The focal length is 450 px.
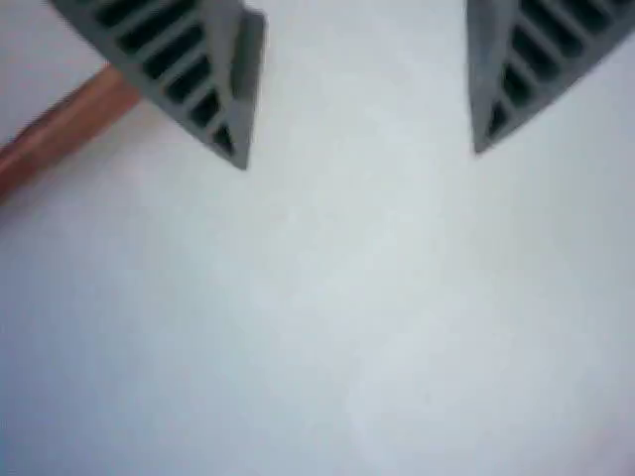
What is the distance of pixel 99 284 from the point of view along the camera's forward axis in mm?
226

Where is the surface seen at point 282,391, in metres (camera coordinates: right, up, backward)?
(-0.019, -0.085, -0.249)

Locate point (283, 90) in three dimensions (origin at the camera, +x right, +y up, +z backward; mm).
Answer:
(-16, 68, -208)

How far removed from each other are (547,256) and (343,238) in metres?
0.093

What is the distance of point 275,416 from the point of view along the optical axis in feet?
0.831

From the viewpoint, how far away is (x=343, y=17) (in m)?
0.195

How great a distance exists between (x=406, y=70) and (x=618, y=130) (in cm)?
9.1

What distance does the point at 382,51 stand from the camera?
196 mm

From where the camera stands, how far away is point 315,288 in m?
0.231

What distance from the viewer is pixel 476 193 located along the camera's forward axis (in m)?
0.203

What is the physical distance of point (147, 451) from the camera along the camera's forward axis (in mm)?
258

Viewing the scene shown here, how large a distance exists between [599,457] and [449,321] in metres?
0.100

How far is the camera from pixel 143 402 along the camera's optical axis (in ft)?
0.814

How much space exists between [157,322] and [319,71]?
5.95 inches

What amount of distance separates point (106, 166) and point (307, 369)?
14.3 centimetres

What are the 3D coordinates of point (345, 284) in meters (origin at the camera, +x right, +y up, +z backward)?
(0.015, -0.023, -0.227)

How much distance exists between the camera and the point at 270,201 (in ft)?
0.737

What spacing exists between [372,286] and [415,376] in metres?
0.052
